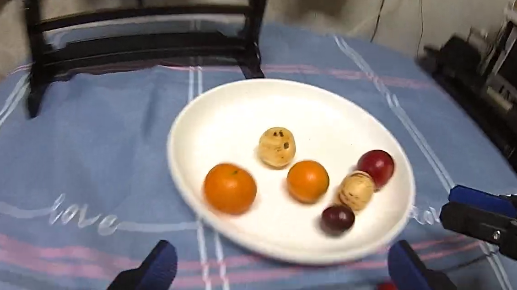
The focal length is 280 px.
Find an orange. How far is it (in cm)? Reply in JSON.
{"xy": [229, 186], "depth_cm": 21.6}
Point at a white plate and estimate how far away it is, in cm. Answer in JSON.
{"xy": [221, 126], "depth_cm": 30.5}
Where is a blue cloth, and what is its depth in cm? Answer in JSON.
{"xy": [43, 207], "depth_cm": 18.5}
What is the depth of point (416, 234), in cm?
26.8
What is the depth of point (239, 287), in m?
0.20
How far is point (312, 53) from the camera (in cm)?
50.0
